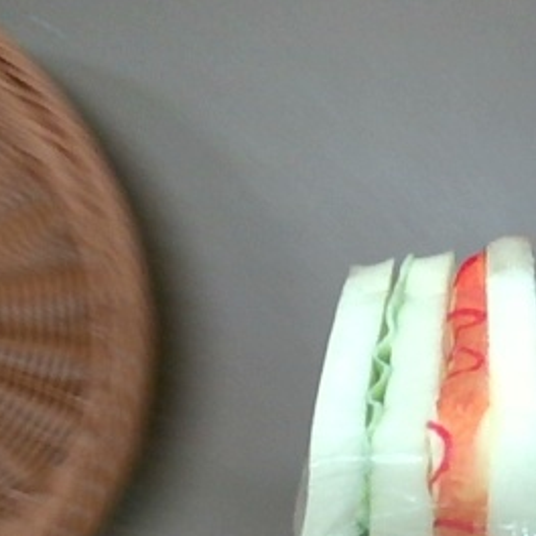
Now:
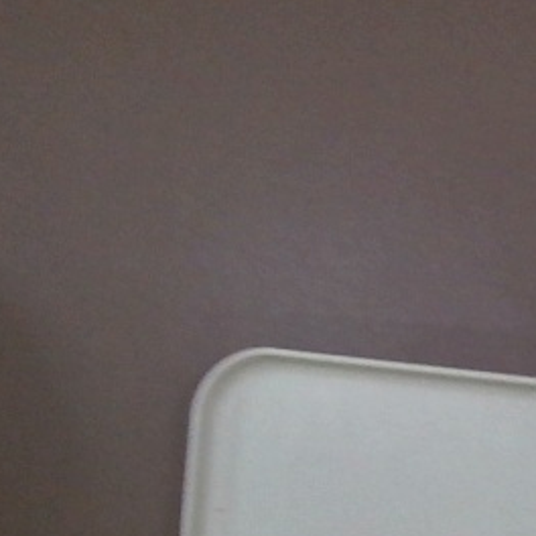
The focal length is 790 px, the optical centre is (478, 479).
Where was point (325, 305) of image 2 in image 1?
out of view
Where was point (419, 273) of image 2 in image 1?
out of view
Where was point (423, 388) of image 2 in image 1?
out of view
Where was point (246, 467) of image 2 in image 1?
hidden
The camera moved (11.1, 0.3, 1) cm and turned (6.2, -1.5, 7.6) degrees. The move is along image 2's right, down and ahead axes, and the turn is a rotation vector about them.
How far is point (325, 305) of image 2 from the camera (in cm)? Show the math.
Same point in image 1: out of view, so can't triangulate
Depth by eye ~ 36.3 cm
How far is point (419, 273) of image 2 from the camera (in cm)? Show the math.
Same point in image 1: out of view, so can't triangulate
Depth by eye ~ 36.1 cm
